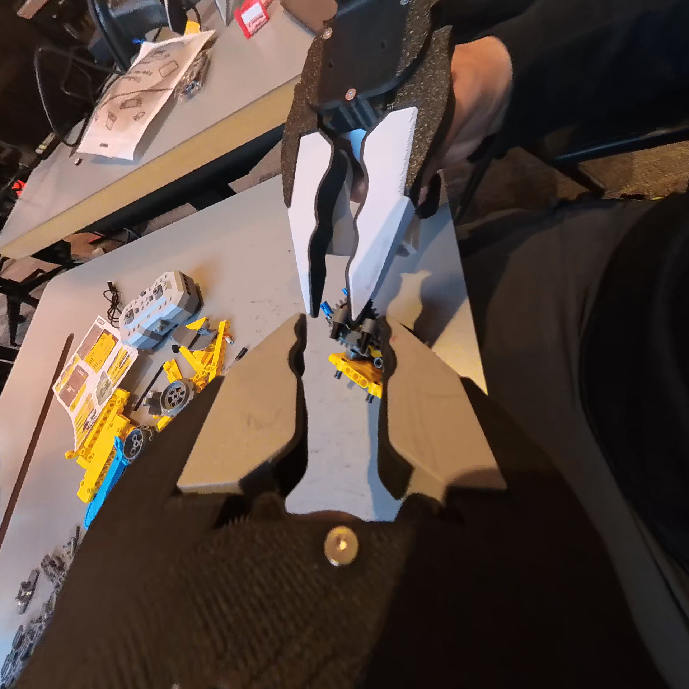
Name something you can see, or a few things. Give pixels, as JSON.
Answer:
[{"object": "assembly", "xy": [357, 350]}]

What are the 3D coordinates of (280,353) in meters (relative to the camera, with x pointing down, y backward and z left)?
(0.003, -0.103, 0.023)

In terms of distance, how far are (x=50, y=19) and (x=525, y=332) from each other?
3400mm

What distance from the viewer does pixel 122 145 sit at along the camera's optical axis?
37.8 centimetres

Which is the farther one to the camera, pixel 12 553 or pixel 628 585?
pixel 12 553

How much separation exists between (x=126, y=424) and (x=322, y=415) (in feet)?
0.77

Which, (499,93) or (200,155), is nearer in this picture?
(499,93)

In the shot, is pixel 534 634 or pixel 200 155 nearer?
pixel 534 634

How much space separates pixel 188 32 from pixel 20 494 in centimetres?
68.2

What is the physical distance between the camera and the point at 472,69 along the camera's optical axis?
16.8 cm

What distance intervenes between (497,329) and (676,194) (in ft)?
0.64

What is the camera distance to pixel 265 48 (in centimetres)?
33.4

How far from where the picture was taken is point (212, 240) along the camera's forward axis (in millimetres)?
395

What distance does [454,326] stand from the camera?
22.3 centimetres

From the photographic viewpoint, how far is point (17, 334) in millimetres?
2162

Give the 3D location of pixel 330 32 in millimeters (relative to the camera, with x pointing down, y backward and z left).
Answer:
(-167, -155, 8)

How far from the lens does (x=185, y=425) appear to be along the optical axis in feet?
0.25

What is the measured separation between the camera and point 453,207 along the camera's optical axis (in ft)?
3.31
